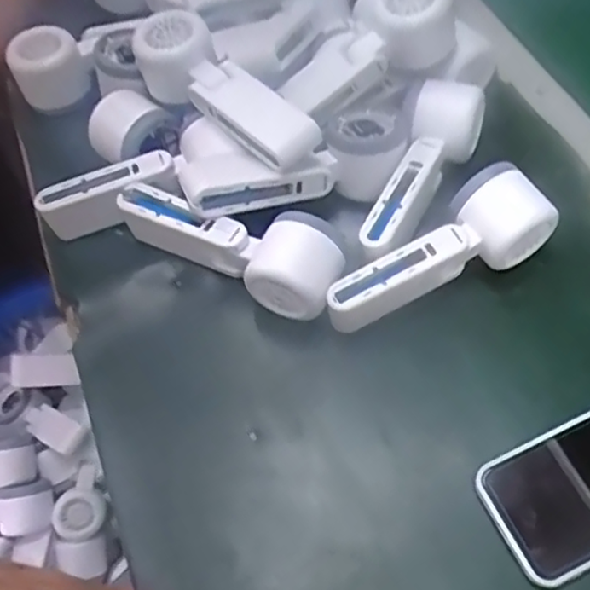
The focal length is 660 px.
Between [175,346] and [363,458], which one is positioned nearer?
[363,458]

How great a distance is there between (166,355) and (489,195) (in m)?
0.24

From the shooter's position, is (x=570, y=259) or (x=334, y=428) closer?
(x=334, y=428)

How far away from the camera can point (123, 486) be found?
0.45 metres

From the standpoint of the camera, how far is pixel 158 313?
0.45m

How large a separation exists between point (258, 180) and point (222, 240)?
0.151 ft

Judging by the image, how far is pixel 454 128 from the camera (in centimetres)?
47.3

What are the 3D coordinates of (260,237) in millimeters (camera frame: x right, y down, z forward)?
(-23, -38, 444)

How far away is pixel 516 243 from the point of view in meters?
0.43

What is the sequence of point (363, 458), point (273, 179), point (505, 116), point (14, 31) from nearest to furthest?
1. point (363, 458)
2. point (273, 179)
3. point (14, 31)
4. point (505, 116)

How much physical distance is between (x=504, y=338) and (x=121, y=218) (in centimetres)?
28.1

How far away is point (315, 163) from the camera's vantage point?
1.494ft

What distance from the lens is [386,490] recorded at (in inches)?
15.33

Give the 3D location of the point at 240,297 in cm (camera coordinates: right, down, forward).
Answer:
(-3.8, 0.2, 46.7)

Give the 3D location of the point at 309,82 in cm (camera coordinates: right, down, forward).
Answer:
(1.0, -15.3, 47.8)

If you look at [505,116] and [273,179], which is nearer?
[273,179]

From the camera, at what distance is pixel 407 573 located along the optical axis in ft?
1.22

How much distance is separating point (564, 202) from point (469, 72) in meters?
0.13

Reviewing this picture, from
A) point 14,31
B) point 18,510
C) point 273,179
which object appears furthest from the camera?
point 18,510

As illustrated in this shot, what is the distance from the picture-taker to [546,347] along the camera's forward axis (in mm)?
431

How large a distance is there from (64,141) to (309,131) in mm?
233

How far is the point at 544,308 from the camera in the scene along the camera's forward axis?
0.45 metres

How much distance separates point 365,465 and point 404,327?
0.313 ft
